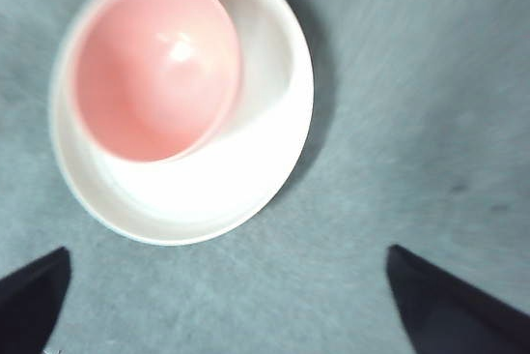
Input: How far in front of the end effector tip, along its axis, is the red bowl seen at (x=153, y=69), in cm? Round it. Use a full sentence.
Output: Along the tool axis, the red bowl seen at (x=153, y=69) sits beyond the tool tip by 22 centimetres.
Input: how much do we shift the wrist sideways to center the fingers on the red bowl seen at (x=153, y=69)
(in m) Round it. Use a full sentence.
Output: The side offset from the fingertips to the red bowl seen at (x=153, y=69) works out to 0.06 metres to the left.
